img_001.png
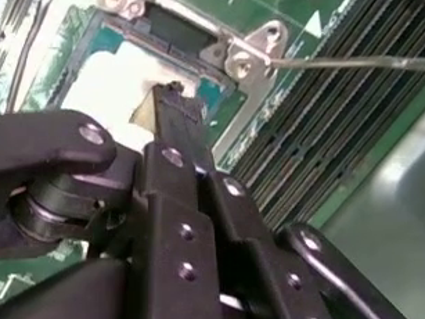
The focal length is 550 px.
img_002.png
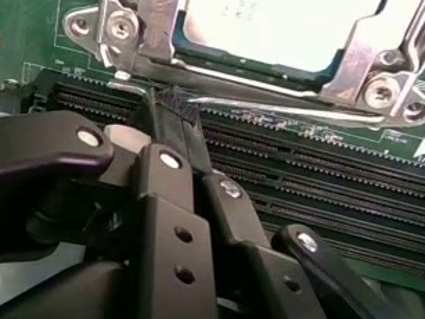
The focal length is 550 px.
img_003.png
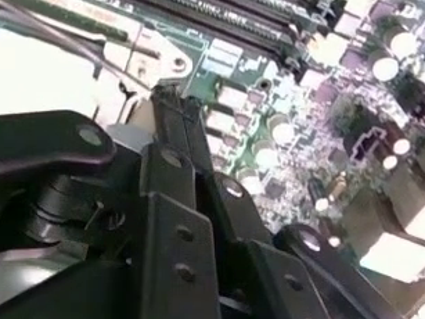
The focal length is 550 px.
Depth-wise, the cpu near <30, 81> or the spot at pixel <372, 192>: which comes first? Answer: the cpu near <30, 81>
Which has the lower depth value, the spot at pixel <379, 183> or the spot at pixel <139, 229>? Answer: the spot at pixel <139, 229>
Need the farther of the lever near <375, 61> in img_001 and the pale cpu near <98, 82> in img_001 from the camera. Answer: the pale cpu
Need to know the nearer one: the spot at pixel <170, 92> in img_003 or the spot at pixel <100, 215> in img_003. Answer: the spot at pixel <100, 215> in img_003
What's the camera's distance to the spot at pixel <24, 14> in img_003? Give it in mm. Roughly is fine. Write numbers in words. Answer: one hundred seventy-eight millimetres
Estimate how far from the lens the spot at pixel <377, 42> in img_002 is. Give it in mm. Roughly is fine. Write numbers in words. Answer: one hundred forty-one millimetres
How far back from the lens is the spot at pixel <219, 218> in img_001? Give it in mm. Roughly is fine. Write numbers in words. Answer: one hundred seventeen millimetres
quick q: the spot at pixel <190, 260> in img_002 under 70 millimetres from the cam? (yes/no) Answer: no
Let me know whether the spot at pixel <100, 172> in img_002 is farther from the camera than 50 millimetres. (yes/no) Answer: yes
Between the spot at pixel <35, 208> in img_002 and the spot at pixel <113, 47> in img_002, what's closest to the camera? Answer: the spot at pixel <35, 208> in img_002
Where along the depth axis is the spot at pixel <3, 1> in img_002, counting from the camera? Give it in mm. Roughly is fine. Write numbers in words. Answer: one hundred forty-six millimetres
